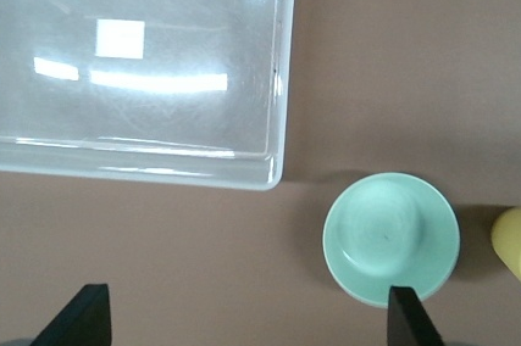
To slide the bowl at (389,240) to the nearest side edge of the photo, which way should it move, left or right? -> right
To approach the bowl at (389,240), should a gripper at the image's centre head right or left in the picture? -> right
